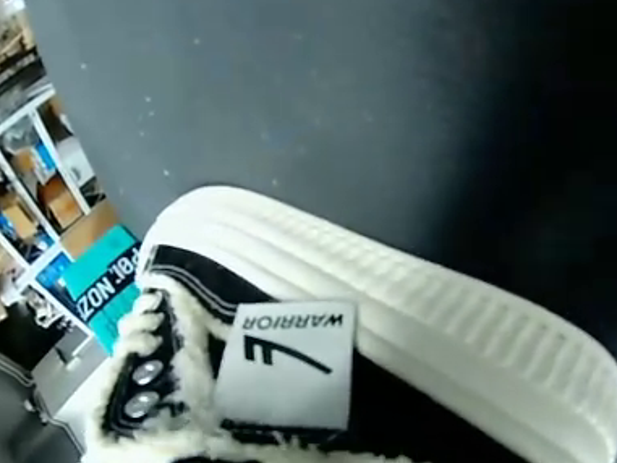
depth to the ribbed white sole at pixel (412,361)	8.5 cm.
dist the ribbed white sole at pixel (412,361) to the spot at (42,298)	370.3 cm.
the spot at (329,355) range from camera	9.5 cm.
distance the spot at (462,243) to the spot at (462,327)	2.2 cm.
the spot at (157,96) distance from the spot at (42,318)	386.7 cm.
the spot at (70,384) distance from lens	302.8 cm.
